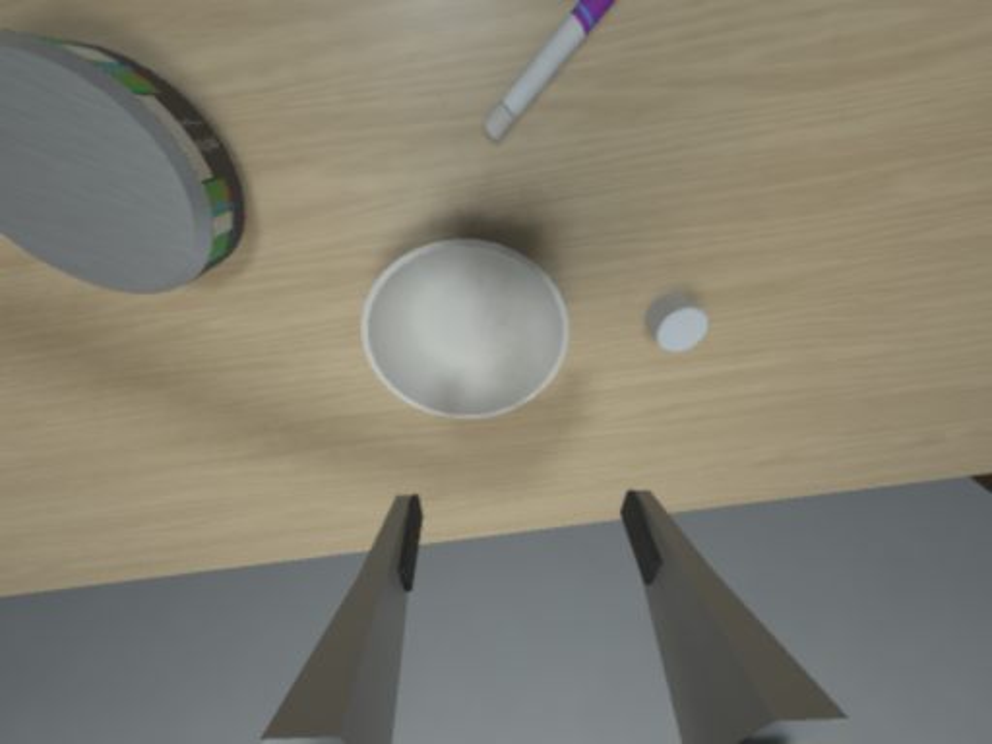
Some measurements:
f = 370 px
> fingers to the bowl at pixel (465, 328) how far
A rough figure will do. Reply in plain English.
The gap from the gripper tips to the bowl at pixel (465, 328) is around 12 cm.
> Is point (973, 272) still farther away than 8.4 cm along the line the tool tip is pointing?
yes
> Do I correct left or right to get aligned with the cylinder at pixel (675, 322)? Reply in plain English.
To line up with the cylinder at pixel (675, 322), the gripper must shift right.
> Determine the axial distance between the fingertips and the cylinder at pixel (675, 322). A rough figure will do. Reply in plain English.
The fingertips would draw even with the cylinder at pixel (675, 322) after a forward move of 10 cm.
